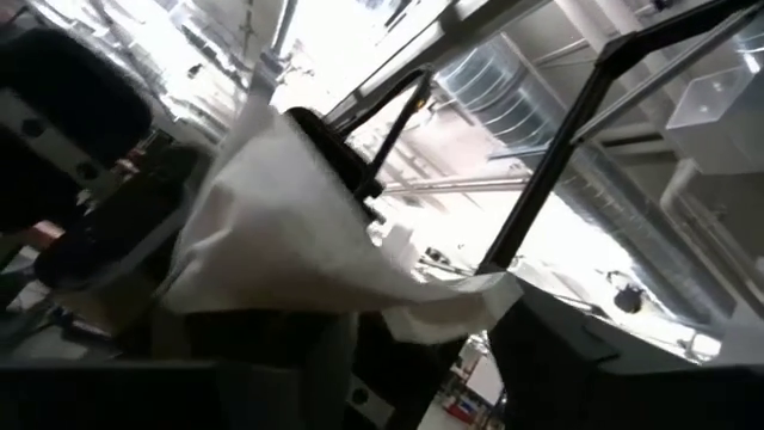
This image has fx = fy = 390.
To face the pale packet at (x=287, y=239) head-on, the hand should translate 25 millimeters to the left and 31 millimeters up.
